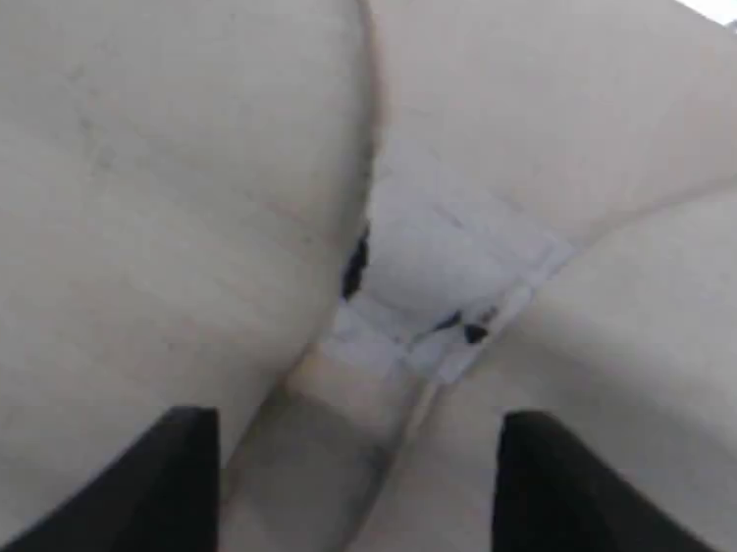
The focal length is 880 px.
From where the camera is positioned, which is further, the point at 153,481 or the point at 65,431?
the point at 65,431

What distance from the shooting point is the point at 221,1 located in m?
0.139

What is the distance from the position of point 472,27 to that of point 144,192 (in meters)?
0.059

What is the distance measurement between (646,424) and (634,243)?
29 mm

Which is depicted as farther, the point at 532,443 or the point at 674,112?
the point at 674,112

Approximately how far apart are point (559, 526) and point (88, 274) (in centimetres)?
9.3

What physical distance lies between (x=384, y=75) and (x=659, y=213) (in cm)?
4.8

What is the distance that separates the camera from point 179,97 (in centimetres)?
14.2

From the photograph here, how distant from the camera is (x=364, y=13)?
137mm

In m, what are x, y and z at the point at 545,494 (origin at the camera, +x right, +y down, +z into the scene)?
(0.019, 0.024, 0.096)

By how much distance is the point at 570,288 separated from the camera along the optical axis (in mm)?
141

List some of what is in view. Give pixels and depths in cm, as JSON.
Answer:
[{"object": "wooden handle", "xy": [319, 471], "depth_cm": 14.8}]

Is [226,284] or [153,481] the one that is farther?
[226,284]

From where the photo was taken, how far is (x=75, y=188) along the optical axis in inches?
5.77

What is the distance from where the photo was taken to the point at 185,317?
0.148 metres

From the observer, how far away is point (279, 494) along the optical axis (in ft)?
0.490

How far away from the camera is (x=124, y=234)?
0.482 ft

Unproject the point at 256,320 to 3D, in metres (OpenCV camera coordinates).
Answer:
(-0.019, 0.007, 0.147)
